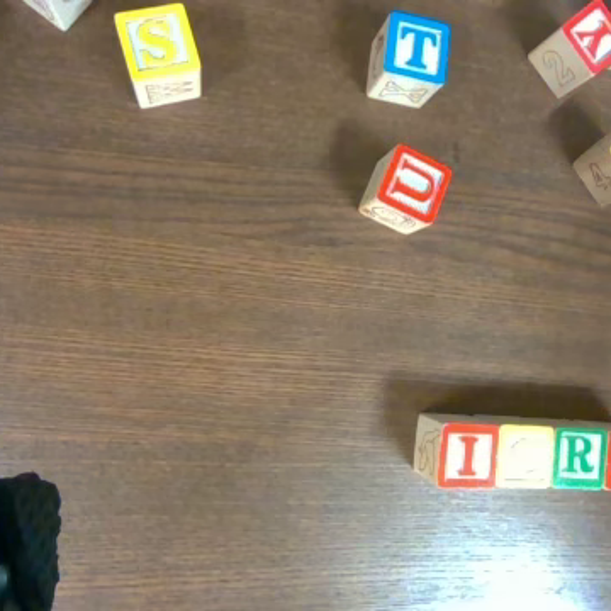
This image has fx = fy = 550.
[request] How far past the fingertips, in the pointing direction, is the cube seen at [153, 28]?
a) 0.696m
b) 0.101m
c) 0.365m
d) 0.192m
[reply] d)
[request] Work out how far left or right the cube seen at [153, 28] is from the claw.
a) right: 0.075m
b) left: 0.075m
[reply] b)
